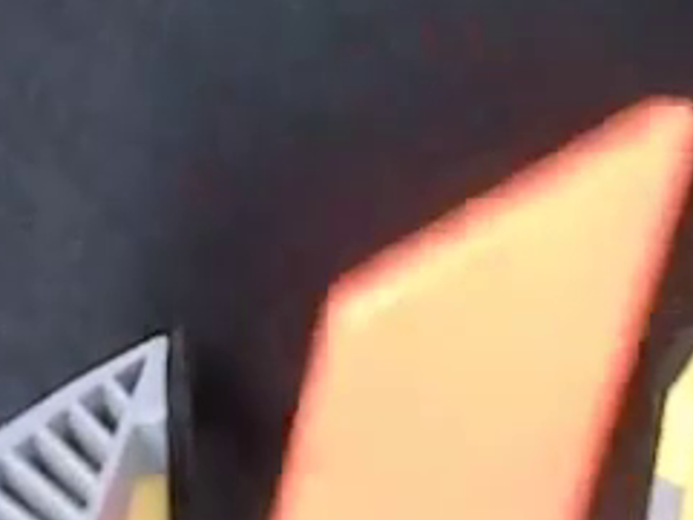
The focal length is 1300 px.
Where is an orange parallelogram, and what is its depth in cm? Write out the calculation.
Location: (470, 369)
Edge pixels: (300, 404), (588, 493)
Span in the image = sqrt((588 - 300)^2 + (493 - 404)^2) = 301 px
Actual span: about 2.8 cm
Depth = focal length * actual span / span in the image = 1300 * 2.8 / 301 = 12.1 cm
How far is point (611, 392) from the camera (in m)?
0.122
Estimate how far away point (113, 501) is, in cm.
10.4
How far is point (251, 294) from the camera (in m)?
0.123
